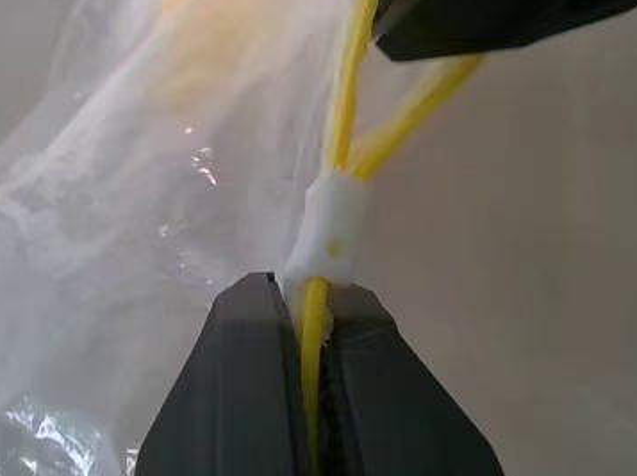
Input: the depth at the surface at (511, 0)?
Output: 9.3 cm.
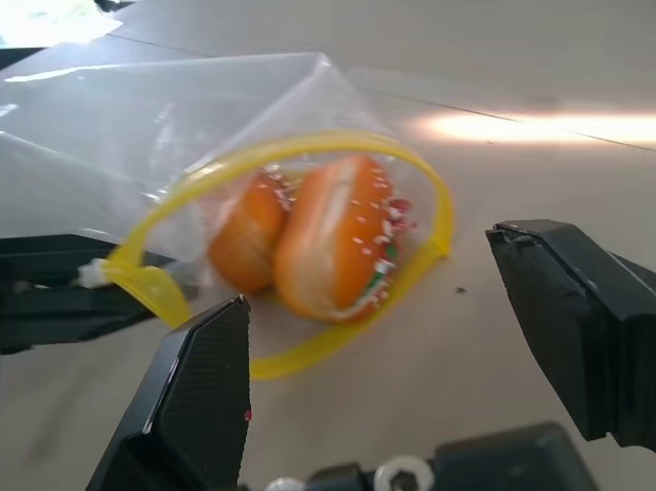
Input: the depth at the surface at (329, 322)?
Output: 17.9 cm.
